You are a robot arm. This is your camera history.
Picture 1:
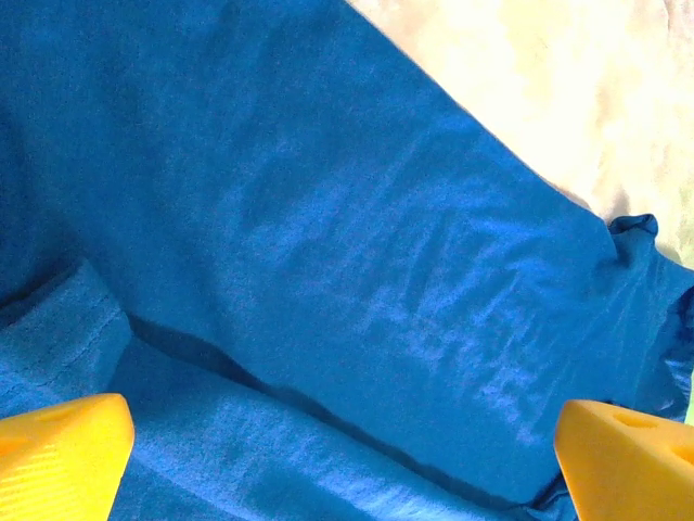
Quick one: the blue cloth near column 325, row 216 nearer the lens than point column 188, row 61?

nope

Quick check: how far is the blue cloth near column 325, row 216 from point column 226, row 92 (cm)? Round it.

6 cm

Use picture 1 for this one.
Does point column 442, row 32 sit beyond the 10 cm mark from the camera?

yep

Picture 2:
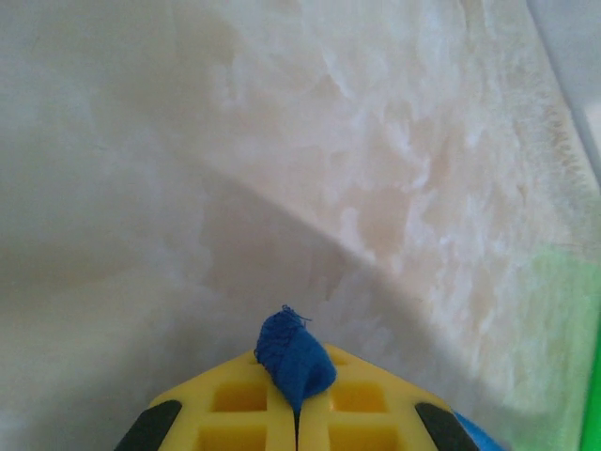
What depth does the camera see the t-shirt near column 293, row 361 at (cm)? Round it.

7 cm

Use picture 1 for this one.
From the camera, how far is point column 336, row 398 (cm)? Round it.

21 cm

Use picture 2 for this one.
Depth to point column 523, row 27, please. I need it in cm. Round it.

26 cm

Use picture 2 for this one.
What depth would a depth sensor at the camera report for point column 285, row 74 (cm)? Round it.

13 cm

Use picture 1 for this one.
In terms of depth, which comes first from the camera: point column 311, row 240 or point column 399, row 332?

point column 311, row 240

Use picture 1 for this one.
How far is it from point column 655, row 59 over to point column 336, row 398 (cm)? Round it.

35 cm

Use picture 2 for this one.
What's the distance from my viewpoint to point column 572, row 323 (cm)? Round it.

44 cm

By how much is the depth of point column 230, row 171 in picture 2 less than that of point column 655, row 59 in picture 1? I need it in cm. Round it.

20 cm

